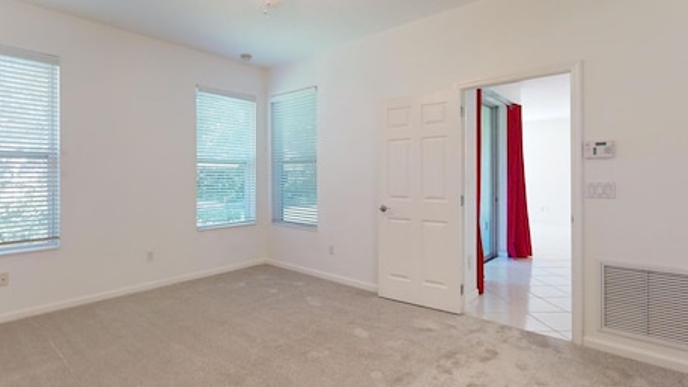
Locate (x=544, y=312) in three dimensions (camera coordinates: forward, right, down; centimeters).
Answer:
(374, 181, 108)

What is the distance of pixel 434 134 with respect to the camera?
12.3ft

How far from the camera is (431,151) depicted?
3.76m

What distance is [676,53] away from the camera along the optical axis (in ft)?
8.68

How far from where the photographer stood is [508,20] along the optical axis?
329cm

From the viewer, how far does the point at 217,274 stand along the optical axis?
4.77 metres

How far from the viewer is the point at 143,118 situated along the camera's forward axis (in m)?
4.05

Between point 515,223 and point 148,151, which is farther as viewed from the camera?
point 515,223

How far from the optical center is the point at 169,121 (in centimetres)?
428

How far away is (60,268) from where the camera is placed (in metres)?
3.49

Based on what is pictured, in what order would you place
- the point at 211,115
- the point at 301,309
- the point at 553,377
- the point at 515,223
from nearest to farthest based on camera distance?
the point at 553,377, the point at 301,309, the point at 211,115, the point at 515,223

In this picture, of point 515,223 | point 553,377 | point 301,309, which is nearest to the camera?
point 553,377

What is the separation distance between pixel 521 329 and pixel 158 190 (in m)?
3.84

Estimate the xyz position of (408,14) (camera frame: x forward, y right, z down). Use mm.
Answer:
(3661, 604, -1723)

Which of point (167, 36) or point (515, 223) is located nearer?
point (167, 36)

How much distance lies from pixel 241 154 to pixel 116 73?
5.95 feet

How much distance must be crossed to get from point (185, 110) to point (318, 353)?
10.5 feet

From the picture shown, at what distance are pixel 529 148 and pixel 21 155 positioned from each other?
393 inches

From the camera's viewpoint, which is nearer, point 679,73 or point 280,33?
point 679,73

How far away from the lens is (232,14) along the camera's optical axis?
3.47 metres

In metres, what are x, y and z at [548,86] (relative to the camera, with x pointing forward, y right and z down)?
(5.78, 2.95, -1.57)

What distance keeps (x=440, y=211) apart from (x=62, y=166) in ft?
11.9

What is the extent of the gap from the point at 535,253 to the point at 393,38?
14.3ft
